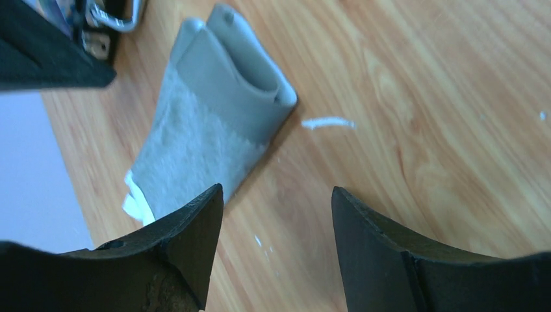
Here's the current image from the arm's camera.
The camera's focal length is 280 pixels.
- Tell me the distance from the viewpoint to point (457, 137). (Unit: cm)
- 11.2cm
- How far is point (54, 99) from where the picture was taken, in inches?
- 22.3in
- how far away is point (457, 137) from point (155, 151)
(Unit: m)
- 0.207m
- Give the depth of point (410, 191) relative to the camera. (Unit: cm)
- 12.9cm
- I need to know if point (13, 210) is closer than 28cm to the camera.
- no
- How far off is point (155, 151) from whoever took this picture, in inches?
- 8.9in
